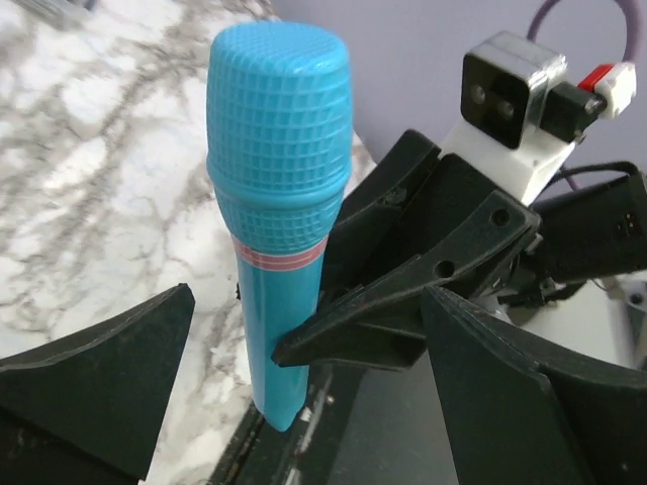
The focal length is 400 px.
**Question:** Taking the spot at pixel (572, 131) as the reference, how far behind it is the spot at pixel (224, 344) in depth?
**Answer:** approximately 25.5 centimetres

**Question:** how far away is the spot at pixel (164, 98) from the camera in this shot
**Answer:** approximately 44.7 centimetres

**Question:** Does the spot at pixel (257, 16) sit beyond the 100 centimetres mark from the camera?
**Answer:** no

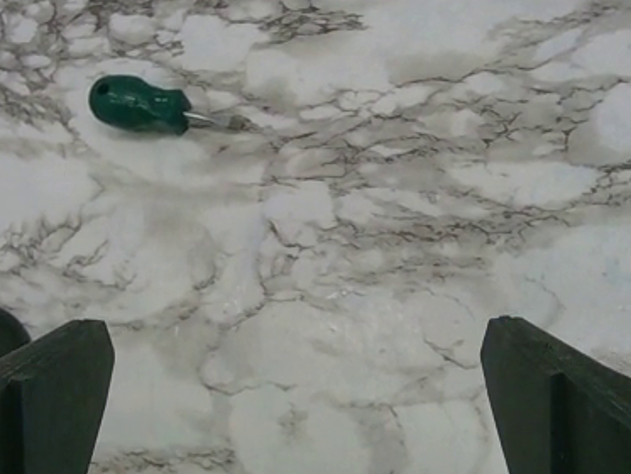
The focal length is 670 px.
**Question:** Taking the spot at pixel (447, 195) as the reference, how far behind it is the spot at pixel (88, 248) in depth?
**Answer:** approximately 5.6 centimetres

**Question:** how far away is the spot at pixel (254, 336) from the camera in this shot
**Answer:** approximately 36.9 centimetres

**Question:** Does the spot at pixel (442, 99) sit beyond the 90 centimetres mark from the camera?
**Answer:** no

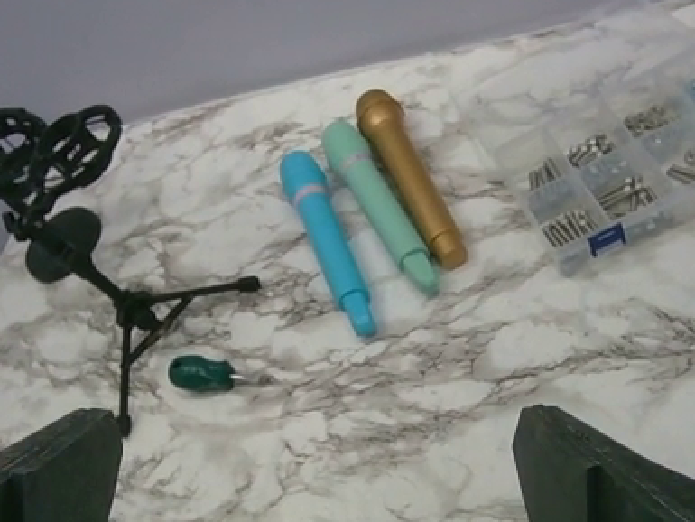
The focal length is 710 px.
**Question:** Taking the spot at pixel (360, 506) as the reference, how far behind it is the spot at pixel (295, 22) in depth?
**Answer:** approximately 30.7 centimetres

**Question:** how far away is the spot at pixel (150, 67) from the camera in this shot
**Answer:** approximately 93.3 centimetres

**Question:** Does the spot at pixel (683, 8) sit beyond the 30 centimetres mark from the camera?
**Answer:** yes

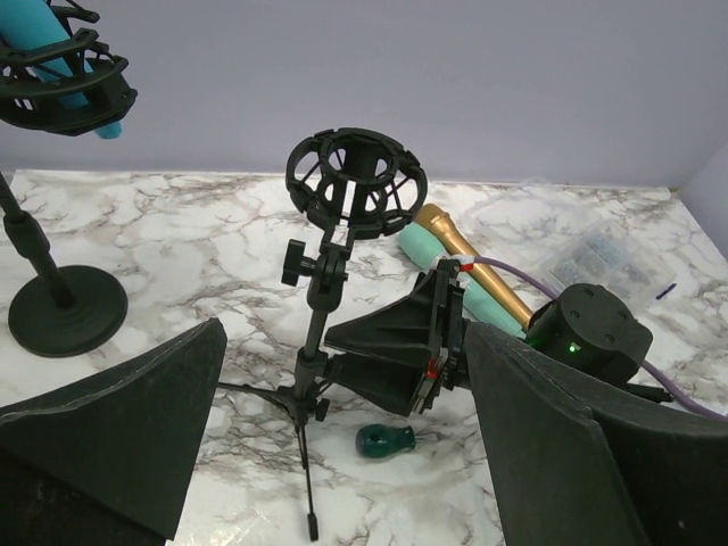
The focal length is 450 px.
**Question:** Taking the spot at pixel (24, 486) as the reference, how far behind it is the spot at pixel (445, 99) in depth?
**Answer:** approximately 56.1 centimetres

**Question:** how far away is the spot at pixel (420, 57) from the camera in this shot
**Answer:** approximately 56.5 centimetres

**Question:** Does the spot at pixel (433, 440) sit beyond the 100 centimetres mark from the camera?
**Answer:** no

